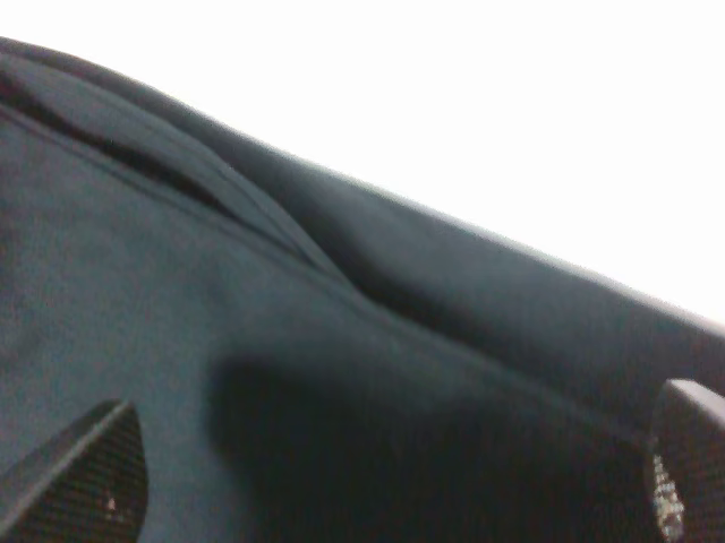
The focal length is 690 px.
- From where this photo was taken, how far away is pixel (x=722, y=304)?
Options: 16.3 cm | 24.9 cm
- 16.3 cm
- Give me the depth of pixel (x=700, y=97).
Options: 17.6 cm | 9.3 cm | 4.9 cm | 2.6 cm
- 17.6 cm
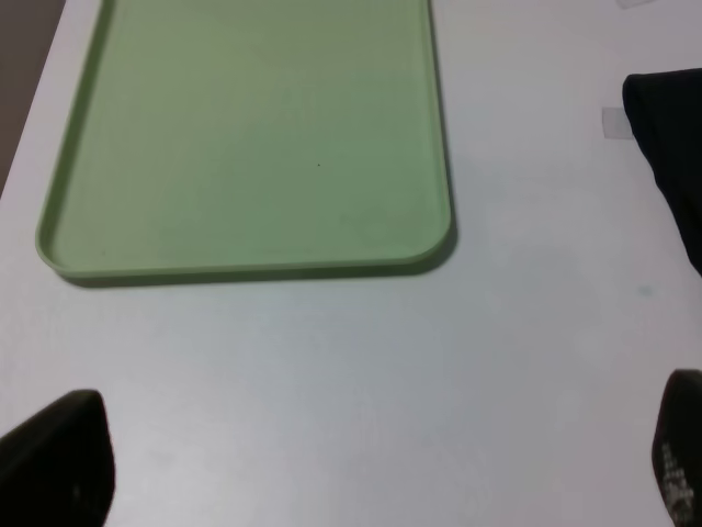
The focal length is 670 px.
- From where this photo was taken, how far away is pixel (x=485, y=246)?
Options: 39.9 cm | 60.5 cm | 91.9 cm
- 39.9 cm
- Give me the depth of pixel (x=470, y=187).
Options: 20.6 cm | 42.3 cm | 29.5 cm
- 42.3 cm
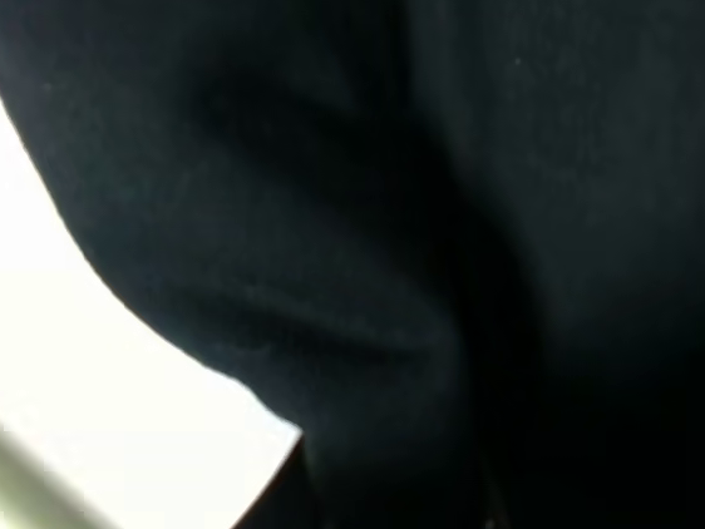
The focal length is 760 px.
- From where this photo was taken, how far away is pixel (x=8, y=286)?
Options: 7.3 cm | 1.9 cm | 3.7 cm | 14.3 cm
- 14.3 cm
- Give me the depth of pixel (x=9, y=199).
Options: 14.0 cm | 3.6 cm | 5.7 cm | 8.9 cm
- 14.0 cm
